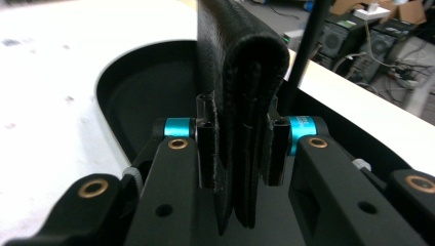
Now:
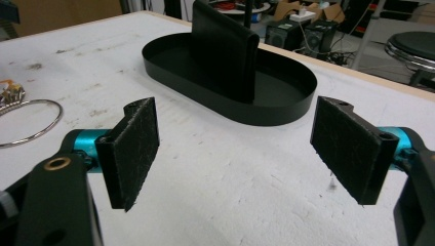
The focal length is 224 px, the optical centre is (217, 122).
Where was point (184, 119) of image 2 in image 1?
out of view
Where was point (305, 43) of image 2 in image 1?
[367, 48]
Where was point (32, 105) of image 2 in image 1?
out of view
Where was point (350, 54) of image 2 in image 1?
[423, 69]
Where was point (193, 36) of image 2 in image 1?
[198, 55]
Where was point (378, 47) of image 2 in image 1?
out of view
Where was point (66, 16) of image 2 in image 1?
out of view
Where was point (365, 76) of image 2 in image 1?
out of view
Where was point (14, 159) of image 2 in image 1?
out of view
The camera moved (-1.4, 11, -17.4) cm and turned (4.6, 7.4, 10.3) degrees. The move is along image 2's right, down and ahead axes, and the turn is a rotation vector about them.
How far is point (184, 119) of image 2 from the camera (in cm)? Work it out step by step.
Match in image 1: out of view, so can't triangulate
Depth by eye ≈ 28.0 cm
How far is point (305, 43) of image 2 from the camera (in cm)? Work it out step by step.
Match in image 1: (367, 48)
Lens distortion: small
Corrected for the turn = (367, 48) rotated by (-4.6, -7.4, -10.3) degrees = (313, 51)
Disparity in x = 313 - 305 = 8 px, too small to triangulate
Depth by eye ≈ 162.8 cm
